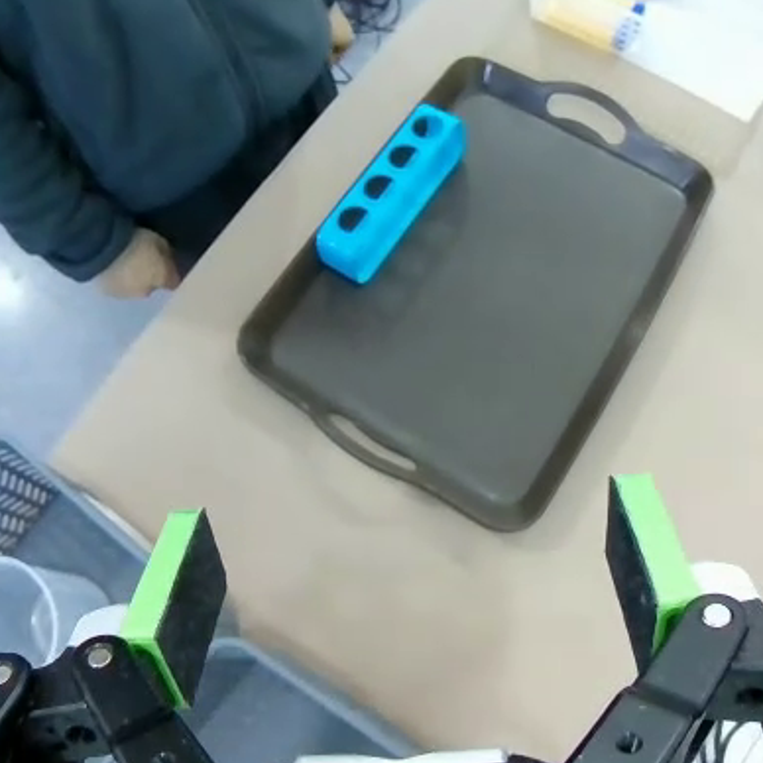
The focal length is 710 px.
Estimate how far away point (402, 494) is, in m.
0.555
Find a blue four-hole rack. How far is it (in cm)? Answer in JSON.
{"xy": [390, 191], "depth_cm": 59.9}
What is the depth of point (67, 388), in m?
1.643
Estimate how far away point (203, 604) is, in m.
0.126
